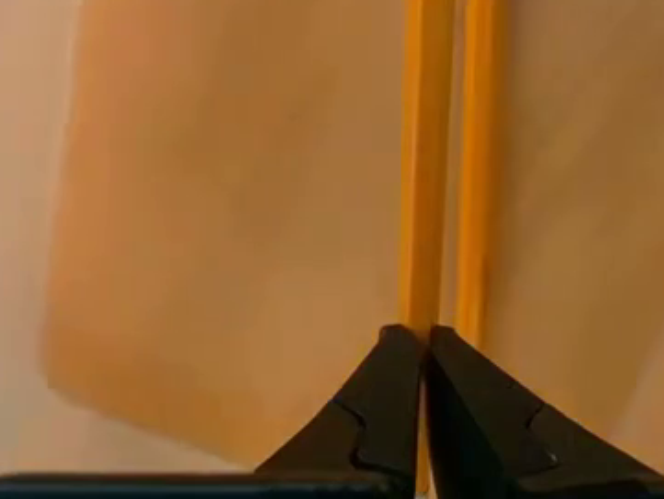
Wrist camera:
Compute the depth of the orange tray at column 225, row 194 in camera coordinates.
0.159 m.

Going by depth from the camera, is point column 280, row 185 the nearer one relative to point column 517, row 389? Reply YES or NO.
NO.

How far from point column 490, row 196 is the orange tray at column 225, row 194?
0.068 m.

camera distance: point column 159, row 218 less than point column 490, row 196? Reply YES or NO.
NO.

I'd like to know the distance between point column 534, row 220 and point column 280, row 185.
0.065 m.

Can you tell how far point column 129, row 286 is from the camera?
0.174 m.

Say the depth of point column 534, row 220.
0.144 m.

